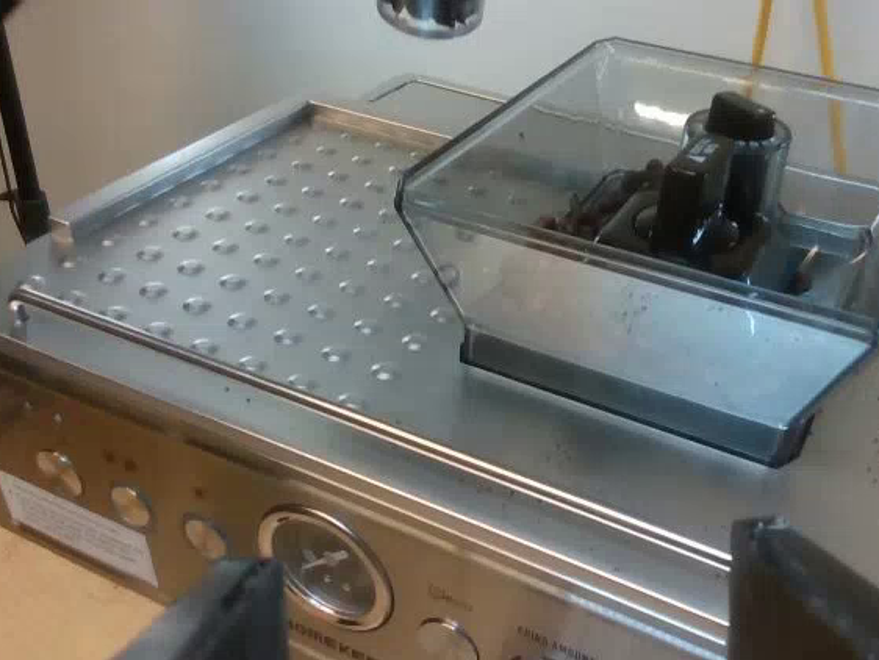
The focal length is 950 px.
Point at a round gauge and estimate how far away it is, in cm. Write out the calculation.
Pixel: (337, 574)
Endpoints: (272, 512), (382, 622)
Apparent size = √((382 − 272)² + (622 − 512)²) = 156 px
Real size ≈ 4.5 cm
Depth = focal length × real size ÷ apparent size = 950 × 4.5 ÷ 156 = 27.4 cm
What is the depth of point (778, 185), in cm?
31.6
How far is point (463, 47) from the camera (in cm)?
115.0
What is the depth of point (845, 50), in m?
0.96
